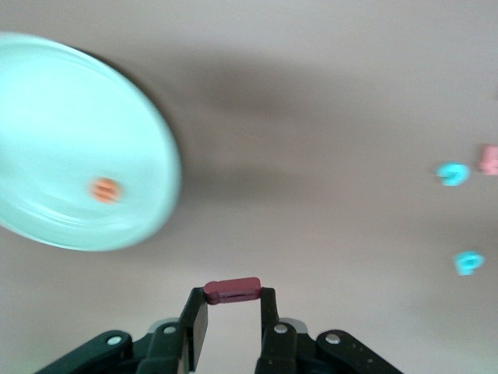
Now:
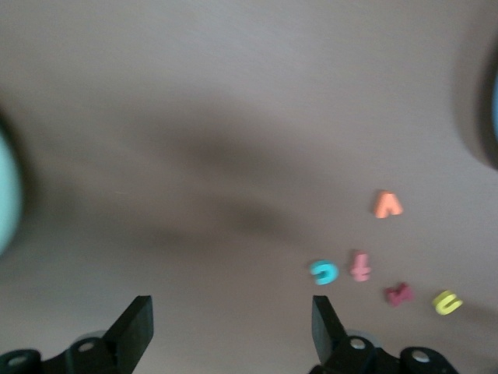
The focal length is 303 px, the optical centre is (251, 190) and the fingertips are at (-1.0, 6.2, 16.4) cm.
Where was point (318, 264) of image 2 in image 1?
[443, 165]
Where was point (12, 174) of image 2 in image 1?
[166, 136]
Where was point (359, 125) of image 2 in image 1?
out of view
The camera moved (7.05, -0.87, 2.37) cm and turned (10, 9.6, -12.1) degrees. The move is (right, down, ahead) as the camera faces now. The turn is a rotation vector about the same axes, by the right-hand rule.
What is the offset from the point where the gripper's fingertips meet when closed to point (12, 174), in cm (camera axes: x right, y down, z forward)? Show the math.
In image 1: (166, 136)
Lens distortion: small
With the camera's turn undone = (166, 136) rotated by (-10, -9.6, 12.1) degrees = (119, 165)
Parallax in x = 119 - 12 = 107 px
Pixels from centre = 119 - 251 = -132 px
Depth = (focal length * move right - pixels from centre * move ahead) / parallax = (303 * 7.05 - (-132) * 2.37) / 107 = (2136.15 - (-312.84)) / 107 = 2448.99 / 107 = 22.9 cm
Right of the camera ≈ -18.3 cm
Down from the camera ≈ -1.2 cm
From the fingertips = (right, down, depth) - fingertips = (-18.3, -1.2, 22.9) - (-1.0, 6.2, 16.4) = (-17.3, -7.4, 6.5) cm
Would the fingertips close on that exact spot? no
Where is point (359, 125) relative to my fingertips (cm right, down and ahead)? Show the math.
In image 1: out of view, so can't triangulate
Depth by eye ≈ 25.8 cm
Right of the camera = (x - centre x) * depth / focal length = (359 - 251) * 25.8 / 303 = 9.2 cm
Down from the camera = (y - centre y) * depth / focal length = (125 - 190) * 25.8 / 303 = -5.5 cm
From the fingertips = (right, down, depth) - fingertips = (9.2, -5.5, 25.8) - (-1.0, 6.2, 16.4) = (10.2, -11.7, 9.4) cm
Would the fingertips close on that exact spot? no
